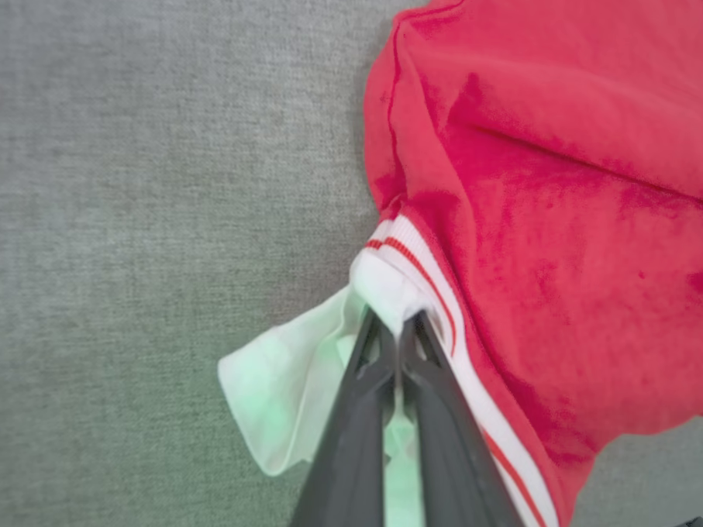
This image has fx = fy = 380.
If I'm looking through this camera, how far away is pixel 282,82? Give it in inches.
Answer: 4.8 in, roughly.
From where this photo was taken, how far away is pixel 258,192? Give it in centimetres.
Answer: Roughly 11.7 cm from the viewpoint.
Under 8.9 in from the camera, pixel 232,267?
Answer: Yep
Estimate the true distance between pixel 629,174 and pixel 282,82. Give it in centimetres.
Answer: Around 13.2 cm, point to point.
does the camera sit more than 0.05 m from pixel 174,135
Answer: Yep
